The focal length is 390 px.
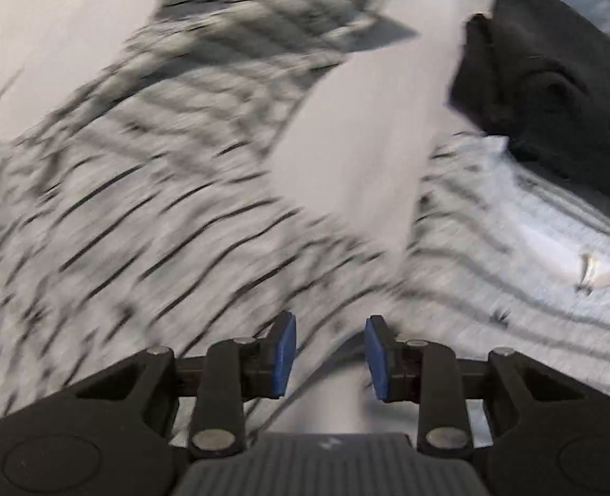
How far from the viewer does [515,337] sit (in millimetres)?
228

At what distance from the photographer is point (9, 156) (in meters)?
0.275

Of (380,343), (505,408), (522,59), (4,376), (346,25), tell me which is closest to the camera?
(505,408)

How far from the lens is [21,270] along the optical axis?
0.243 metres

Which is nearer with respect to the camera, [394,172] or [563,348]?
[563,348]

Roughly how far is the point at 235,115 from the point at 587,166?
30.0 cm

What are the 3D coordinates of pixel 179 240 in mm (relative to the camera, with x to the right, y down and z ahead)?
(-89, -5, 272)

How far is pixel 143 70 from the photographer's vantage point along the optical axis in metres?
0.307

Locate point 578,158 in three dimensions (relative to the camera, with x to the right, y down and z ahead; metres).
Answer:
(0.220, -0.071, 0.262)

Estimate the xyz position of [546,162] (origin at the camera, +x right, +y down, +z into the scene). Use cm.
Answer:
(19.2, -6.7, 27.3)

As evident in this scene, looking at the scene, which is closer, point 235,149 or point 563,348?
point 563,348

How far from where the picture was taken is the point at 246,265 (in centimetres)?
27.3

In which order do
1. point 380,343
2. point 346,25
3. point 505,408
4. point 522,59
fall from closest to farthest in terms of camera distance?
point 505,408
point 380,343
point 522,59
point 346,25

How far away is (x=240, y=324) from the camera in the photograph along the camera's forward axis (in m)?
0.255

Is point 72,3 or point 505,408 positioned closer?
point 505,408

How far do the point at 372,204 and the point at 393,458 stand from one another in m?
0.257

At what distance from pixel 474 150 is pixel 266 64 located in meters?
0.209

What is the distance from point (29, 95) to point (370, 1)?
0.354 m

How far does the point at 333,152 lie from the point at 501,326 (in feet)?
0.609

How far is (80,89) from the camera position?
29.8 centimetres

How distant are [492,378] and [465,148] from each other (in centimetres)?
21.1

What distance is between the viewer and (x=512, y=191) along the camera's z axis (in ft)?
0.854

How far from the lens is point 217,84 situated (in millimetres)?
333
